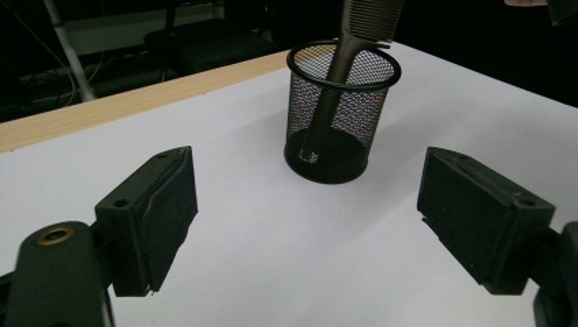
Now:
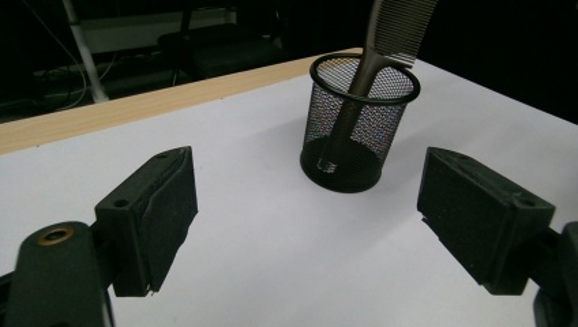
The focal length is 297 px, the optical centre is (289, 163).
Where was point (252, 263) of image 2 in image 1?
[235, 259]
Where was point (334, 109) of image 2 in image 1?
[313, 98]
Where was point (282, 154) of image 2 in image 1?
[266, 147]
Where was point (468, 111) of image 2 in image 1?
[456, 95]
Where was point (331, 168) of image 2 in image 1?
[314, 158]
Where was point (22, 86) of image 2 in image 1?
[8, 91]
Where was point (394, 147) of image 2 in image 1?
[379, 134]
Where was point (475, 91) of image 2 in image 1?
[463, 75]
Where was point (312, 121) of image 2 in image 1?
[293, 112]
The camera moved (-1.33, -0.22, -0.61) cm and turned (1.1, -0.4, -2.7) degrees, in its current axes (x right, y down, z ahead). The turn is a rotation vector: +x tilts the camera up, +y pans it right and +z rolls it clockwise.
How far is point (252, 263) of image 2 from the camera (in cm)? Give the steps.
In image 1: (235, 259)
Lens distortion: small
Corrected for the turn = (235, 259) rotated by (-1.1, 0.4, 2.7) degrees = (232, 263)
Parallax in x = 232 - 252 = -20 px
Pixels from centre = 232 - 289 = -57 px
Depth = (focal length * move right - pixels from centre * move ahead) / parallax = (297 * (-1.33) - (-57) * (-0.61)) / (-20) = (-395.01 - 34.77) / (-20) = -429.78 / (-20) = 21.5 cm
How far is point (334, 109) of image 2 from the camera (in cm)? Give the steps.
In image 1: (313, 98)
Lens distortion: small
Corrected for the turn = (313, 98) rotated by (-1.1, 0.4, 2.7) degrees = (318, 105)
Parallax in x = 318 - 334 = -16 px
Pixels from centre = 318 - 289 = 29 px
Depth = (focal length * move right - pixels from centre * move ahead) / parallax = (297 * (-1.33) - 29 * (-0.61)) / (-16) = (-395.01 - (-17.69)) / (-16) = -377.32 / (-16) = 23.6 cm
